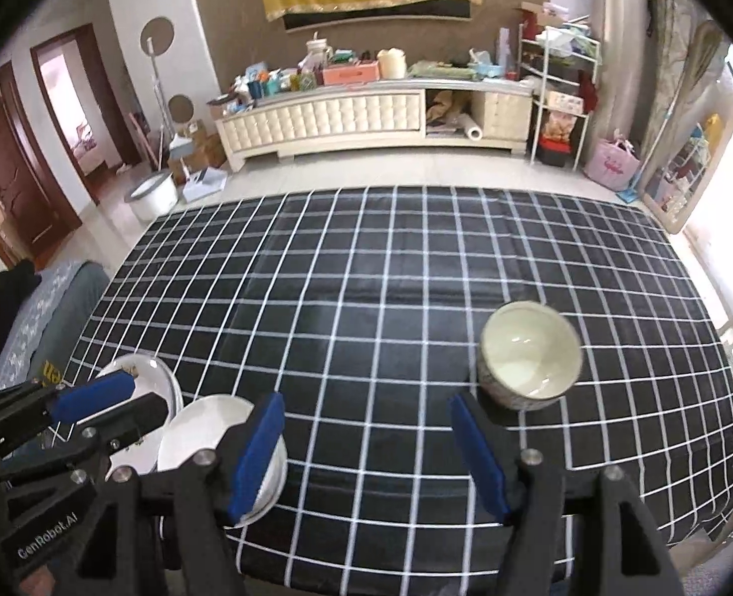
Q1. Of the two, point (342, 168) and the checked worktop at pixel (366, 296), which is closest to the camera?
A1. It's the checked worktop at pixel (366, 296).

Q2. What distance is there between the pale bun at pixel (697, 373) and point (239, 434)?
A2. I can't find the pale bun in this picture.

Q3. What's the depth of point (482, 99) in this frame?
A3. 1.271m, roughly.

